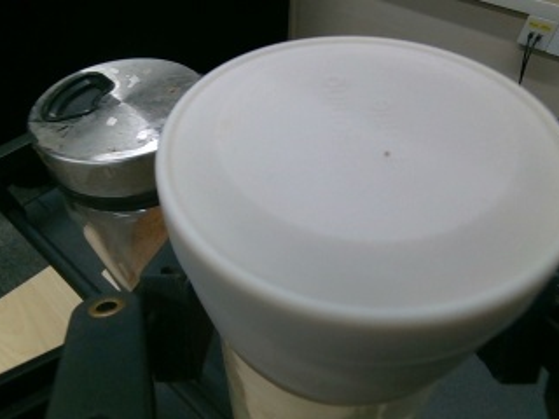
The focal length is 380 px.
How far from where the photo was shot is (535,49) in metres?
1.894

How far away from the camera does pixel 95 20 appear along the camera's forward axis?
1.266 meters

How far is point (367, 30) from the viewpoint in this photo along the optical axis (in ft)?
7.918

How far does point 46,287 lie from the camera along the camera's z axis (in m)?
0.544

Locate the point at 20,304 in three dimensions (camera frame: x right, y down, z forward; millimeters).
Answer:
(-351, 129, 525)

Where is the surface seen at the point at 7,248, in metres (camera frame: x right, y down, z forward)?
(-1.016, 0.147, 1.453)

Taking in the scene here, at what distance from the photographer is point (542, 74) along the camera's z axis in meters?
1.933

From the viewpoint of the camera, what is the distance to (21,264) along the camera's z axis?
1.416 meters

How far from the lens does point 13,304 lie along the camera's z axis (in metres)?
0.525

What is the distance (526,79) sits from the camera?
1.993 metres

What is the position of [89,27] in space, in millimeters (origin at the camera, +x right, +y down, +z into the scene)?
(-621, -600, 1265)

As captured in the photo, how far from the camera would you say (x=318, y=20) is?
2.600m
